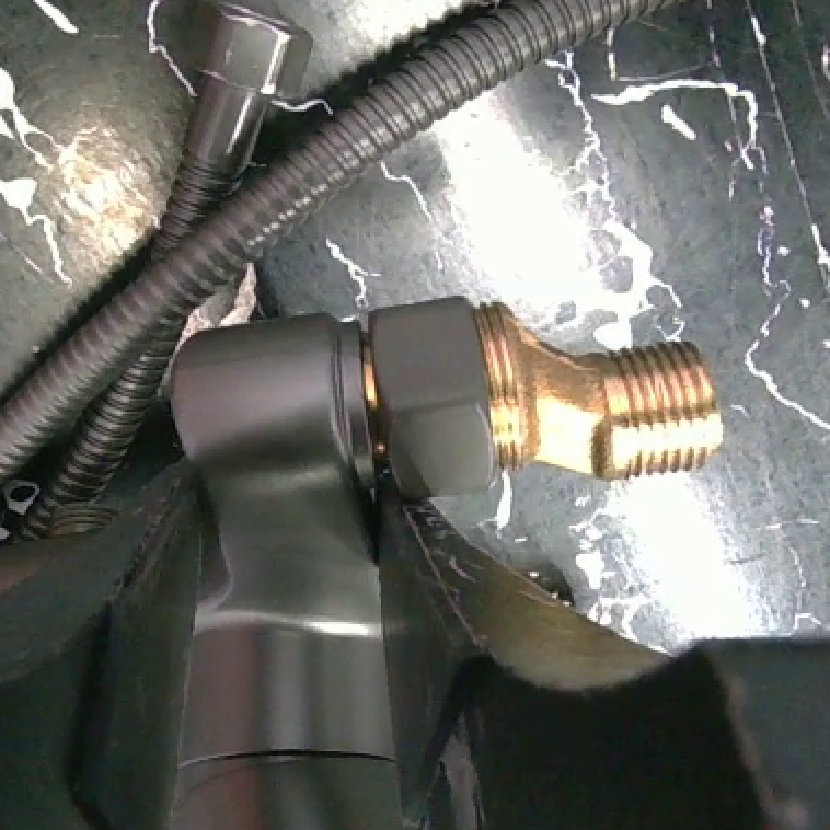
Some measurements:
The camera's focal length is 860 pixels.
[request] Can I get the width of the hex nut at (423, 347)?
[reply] Approximately 1.5 cm.
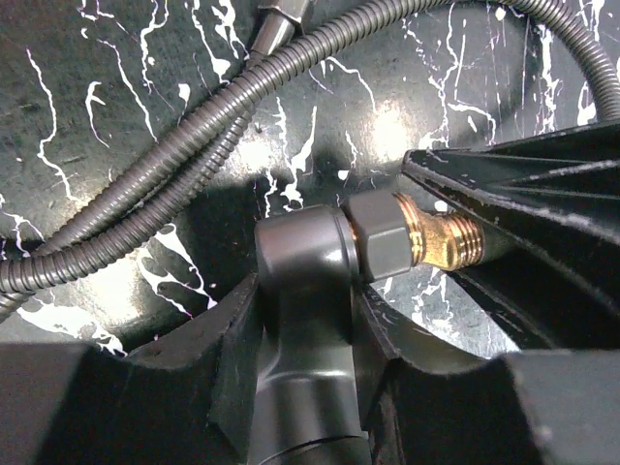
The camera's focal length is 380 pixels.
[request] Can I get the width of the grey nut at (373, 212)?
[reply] Approximately 1.5 cm.
